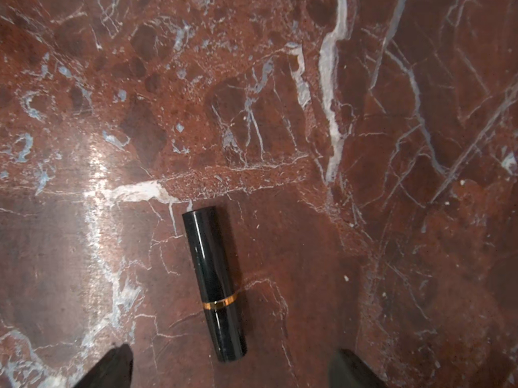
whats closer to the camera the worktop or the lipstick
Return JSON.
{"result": "lipstick"}

